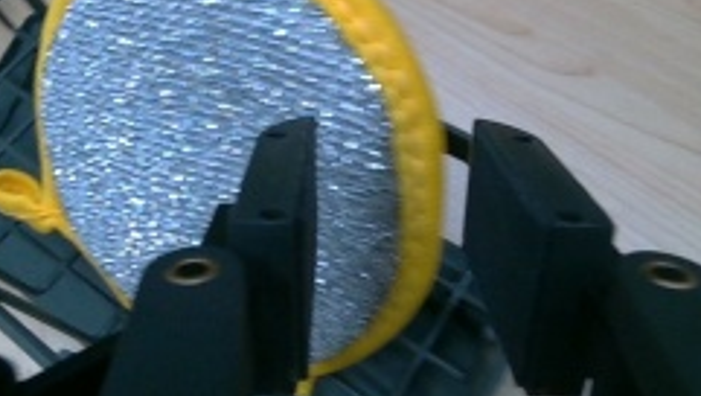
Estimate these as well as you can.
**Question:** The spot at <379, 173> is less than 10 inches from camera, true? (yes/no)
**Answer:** Yes.

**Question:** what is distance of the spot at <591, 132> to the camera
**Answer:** 9.9 inches.

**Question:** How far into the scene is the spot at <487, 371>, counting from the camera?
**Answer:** 7.3 inches.

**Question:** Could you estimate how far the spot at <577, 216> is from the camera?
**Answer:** 3.0 inches.

